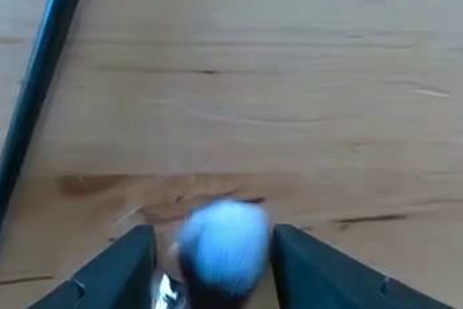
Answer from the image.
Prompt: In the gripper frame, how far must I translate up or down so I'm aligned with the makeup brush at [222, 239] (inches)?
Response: 0.2 inches up

